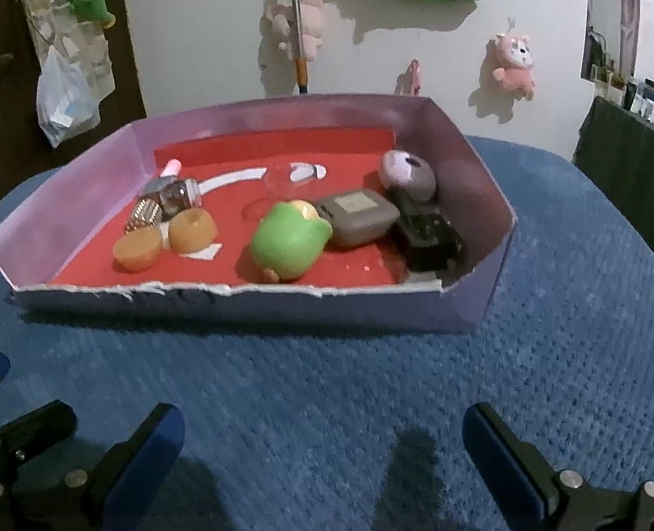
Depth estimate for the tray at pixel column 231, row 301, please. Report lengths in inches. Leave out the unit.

5.8

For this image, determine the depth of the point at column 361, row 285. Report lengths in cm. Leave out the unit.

18.9

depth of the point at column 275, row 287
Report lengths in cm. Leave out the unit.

13.8

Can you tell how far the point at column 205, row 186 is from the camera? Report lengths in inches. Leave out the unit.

11.9

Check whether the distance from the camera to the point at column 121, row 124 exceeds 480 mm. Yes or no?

Yes

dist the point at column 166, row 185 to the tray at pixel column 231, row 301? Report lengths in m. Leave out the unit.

0.183

